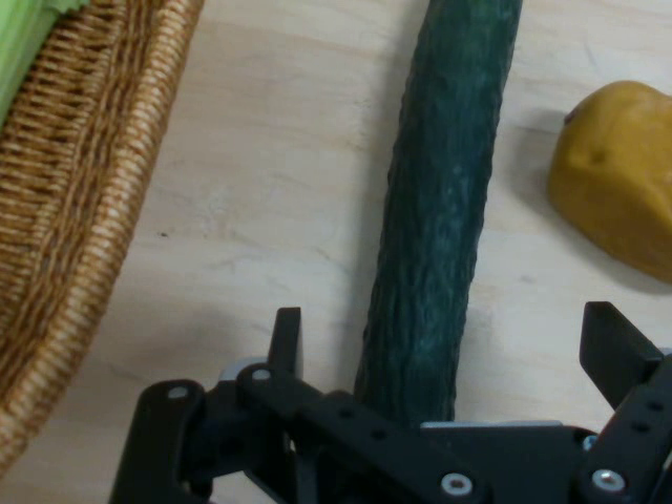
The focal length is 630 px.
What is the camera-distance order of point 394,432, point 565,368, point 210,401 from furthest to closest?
point 565,368, point 210,401, point 394,432

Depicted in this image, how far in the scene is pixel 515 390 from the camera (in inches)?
9.49

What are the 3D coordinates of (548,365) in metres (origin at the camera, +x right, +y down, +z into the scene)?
(0.081, 0.044, 0.245)

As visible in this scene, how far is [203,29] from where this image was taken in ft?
0.901

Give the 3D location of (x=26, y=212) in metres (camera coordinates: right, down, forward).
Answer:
(-0.113, -0.014, 0.234)

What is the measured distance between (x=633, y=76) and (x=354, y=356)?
18.2 centimetres

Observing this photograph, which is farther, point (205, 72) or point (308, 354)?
point (205, 72)

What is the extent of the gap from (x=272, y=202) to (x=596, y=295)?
135 mm

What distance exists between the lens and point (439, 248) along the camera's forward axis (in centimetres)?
22.0

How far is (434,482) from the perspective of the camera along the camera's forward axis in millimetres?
94

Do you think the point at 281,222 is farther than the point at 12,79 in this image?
Yes

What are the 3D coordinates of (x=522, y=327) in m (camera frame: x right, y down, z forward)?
(0.072, 0.030, 0.249)

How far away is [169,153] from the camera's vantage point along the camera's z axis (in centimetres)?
25.5

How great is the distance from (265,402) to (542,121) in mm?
203

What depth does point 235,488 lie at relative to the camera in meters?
0.221

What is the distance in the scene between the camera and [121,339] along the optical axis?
0.232 m

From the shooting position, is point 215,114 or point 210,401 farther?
point 215,114

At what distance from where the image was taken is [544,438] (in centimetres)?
11.4

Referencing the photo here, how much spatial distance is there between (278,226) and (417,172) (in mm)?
59

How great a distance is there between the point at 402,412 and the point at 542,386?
0.226 ft

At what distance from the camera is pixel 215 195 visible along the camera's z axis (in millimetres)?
252

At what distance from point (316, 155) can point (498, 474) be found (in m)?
0.177

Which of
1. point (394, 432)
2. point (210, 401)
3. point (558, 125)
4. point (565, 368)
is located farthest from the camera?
point (558, 125)
